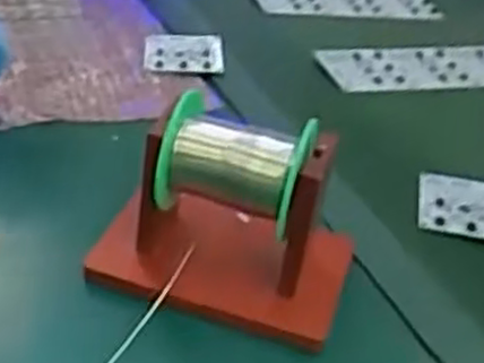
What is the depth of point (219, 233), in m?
0.429
